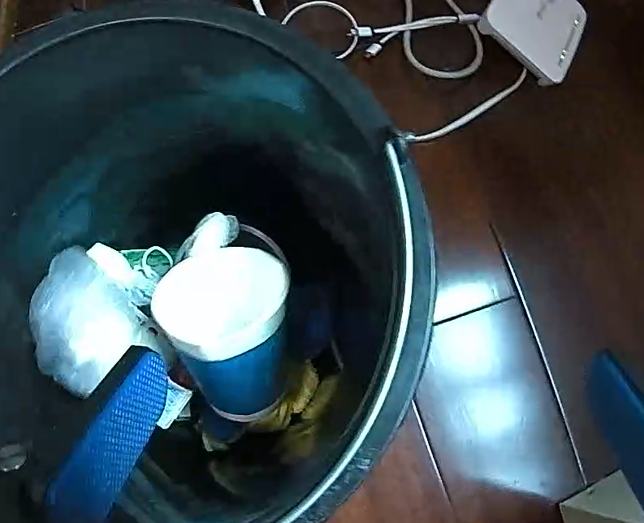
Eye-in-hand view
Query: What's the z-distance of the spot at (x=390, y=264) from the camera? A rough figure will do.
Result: I'd estimate 18 cm.
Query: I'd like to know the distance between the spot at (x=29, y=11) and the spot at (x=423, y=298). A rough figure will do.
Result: It's about 61 cm.
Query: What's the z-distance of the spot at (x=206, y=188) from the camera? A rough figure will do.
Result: Looks like 33 cm.
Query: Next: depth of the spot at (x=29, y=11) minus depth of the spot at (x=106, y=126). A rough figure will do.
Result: Roughly 23 cm farther from the camera.
